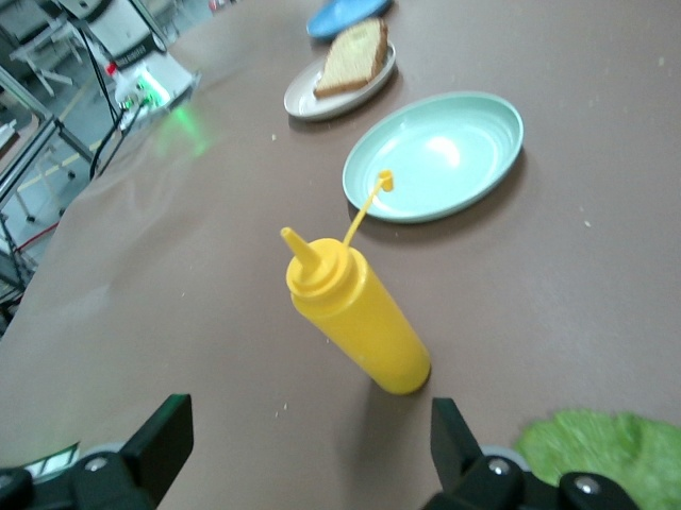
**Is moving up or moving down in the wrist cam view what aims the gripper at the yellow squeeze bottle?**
up

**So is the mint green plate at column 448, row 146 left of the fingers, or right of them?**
right

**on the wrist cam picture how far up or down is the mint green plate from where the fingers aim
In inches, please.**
up: 5.9

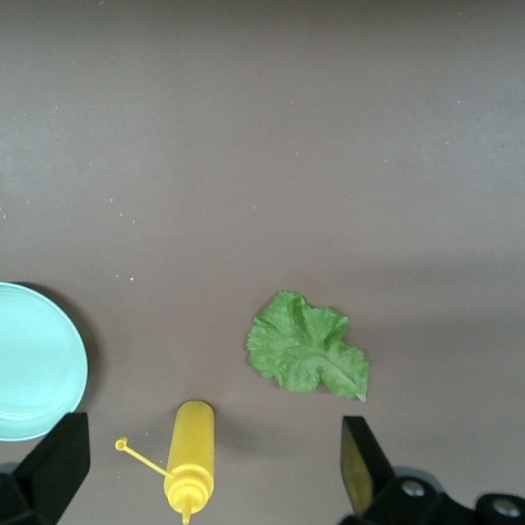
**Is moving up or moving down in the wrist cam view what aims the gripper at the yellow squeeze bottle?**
down

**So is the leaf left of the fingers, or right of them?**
right

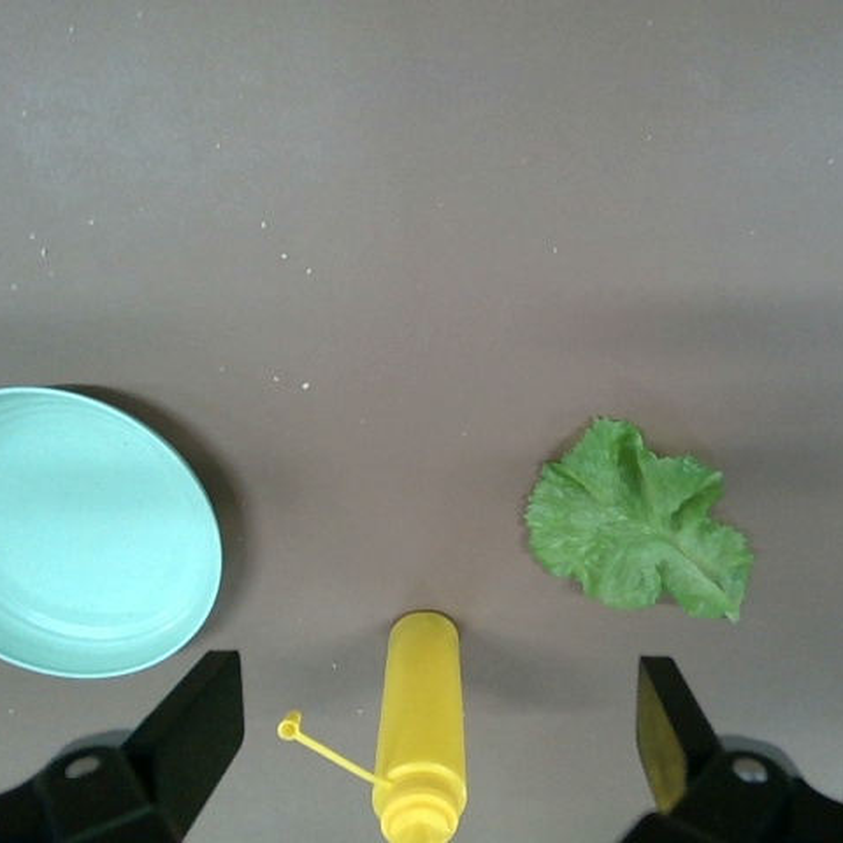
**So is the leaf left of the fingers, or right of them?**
right

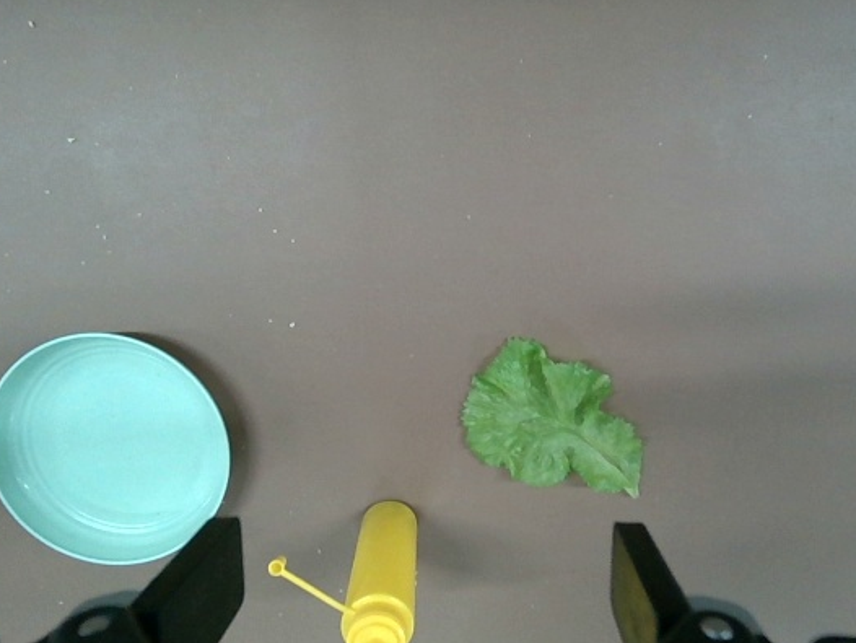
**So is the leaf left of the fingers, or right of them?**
right

